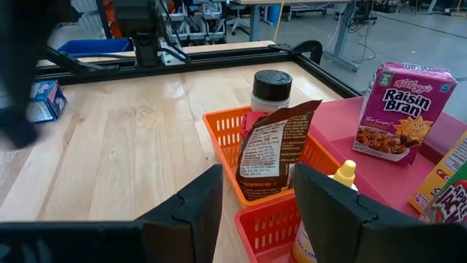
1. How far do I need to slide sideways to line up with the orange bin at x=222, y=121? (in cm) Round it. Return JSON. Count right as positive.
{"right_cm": -3}
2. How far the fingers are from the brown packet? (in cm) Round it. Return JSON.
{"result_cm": 12}
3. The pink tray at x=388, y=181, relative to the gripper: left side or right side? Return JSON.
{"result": "right"}
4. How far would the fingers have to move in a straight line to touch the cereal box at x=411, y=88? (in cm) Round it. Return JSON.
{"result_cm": 25}
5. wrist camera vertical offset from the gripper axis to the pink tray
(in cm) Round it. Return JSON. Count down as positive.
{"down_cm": 11}
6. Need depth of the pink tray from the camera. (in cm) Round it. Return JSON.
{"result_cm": 29}
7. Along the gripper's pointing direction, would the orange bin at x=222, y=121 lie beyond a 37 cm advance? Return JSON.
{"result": false}
